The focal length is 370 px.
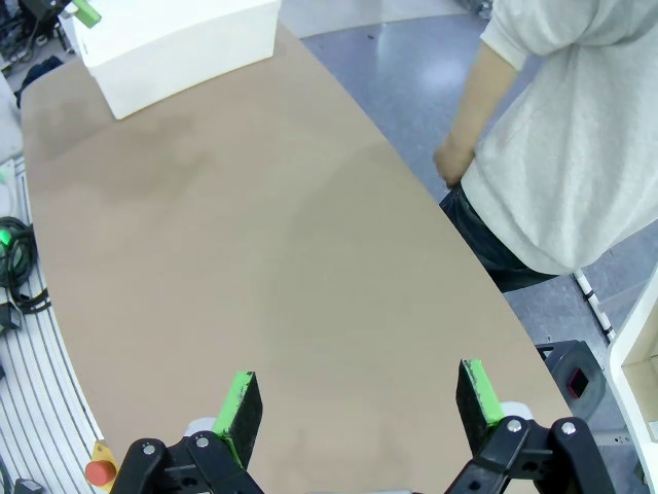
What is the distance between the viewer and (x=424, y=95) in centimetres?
205.8

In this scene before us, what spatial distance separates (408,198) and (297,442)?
0.392 metres

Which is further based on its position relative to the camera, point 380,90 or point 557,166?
point 380,90

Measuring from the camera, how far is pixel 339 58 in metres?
2.107

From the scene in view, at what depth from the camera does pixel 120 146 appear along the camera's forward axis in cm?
54.7

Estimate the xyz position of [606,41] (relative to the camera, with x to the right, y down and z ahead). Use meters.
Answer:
(0.344, -0.265, 0.310)

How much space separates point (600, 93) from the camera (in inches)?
14.45

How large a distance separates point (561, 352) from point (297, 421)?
102.0cm

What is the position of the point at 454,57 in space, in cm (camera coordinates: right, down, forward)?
(90.1, -141.2, 228.1)

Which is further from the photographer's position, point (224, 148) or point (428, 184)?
point (428, 184)

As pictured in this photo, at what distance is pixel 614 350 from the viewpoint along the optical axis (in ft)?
1.669

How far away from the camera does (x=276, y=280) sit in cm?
49.8

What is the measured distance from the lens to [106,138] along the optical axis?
1.807 ft

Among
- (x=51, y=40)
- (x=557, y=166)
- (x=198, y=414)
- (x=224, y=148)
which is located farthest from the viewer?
(x=51, y=40)

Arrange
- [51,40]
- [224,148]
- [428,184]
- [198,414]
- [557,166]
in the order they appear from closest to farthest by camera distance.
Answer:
[198,414] → [557,166] → [224,148] → [428,184] → [51,40]

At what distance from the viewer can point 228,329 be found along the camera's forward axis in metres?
0.466

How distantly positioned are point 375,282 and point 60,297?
46.4 cm

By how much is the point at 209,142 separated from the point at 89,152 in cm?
22.0

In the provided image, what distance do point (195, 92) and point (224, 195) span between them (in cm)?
23.7

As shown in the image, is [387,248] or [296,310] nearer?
[296,310]

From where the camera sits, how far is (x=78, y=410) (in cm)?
49.2

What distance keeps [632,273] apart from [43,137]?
2.632 metres

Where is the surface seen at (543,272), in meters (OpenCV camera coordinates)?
(0.427, 0.031, 0.655)
